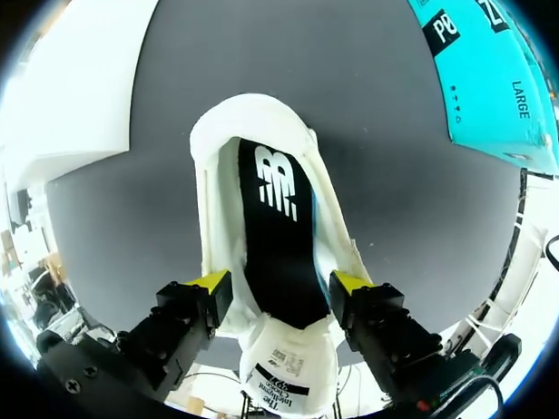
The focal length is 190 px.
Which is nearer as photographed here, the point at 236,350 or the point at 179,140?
the point at 179,140

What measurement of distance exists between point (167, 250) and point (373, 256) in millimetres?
248

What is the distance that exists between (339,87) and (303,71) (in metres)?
0.040

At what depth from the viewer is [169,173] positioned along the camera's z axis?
182 mm

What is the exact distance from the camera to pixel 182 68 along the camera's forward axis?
153 millimetres

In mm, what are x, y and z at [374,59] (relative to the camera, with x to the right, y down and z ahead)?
(107, -169, 148)

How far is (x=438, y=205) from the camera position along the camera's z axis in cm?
18.6

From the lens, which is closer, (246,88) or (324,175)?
(324,175)

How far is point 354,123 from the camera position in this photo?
16.8 cm

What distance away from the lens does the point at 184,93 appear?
162 mm

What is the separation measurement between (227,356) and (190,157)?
32.5cm

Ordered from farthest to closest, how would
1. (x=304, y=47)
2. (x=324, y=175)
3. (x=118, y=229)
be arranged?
1. (x=118, y=229)
2. (x=304, y=47)
3. (x=324, y=175)

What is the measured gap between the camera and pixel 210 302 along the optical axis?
82mm

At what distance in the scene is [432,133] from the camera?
0.165m

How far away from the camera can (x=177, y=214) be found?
0.633 feet

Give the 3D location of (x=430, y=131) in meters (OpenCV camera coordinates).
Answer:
(0.183, -0.094, 0.165)

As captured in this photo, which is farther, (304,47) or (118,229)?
(118,229)

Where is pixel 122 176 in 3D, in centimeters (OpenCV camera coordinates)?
(-20.2, -4.1, 18.3)

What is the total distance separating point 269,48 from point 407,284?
34.5cm

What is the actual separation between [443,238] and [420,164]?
118mm

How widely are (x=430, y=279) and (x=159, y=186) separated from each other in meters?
0.394

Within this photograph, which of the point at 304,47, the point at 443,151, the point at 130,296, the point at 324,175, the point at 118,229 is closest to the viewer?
the point at 324,175

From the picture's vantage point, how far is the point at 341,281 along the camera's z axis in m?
0.097
